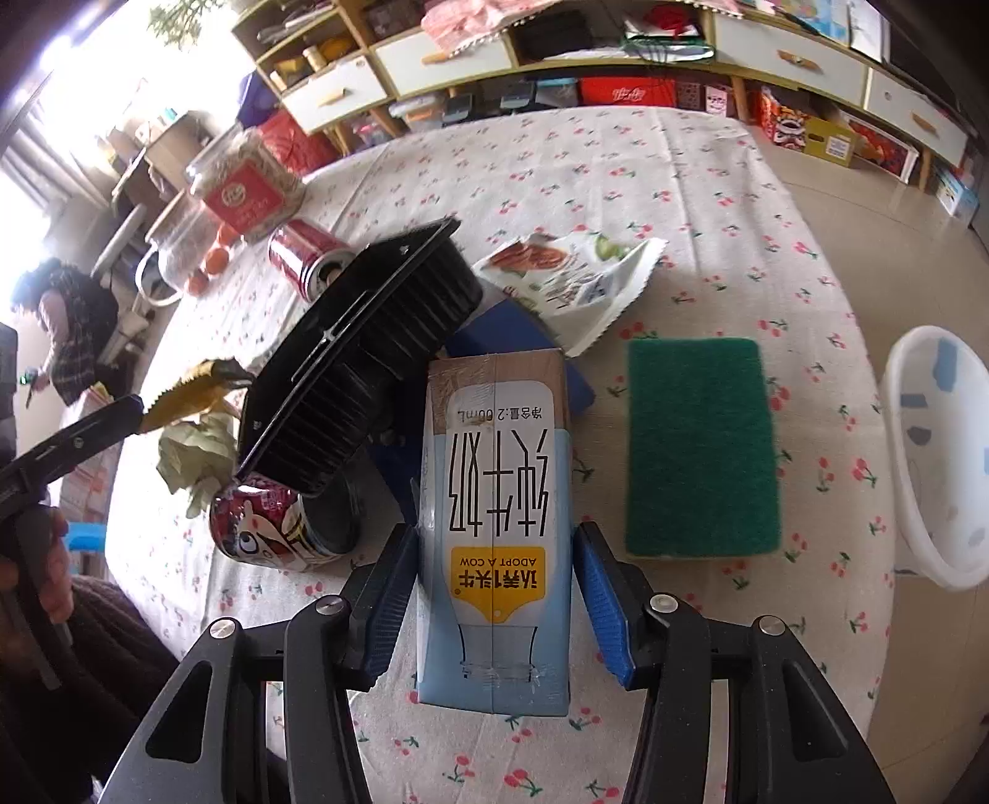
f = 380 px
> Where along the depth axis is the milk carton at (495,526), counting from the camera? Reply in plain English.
The distance between the lens and the milk carton at (495,526) is 10.6 cm.
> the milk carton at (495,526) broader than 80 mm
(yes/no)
No.
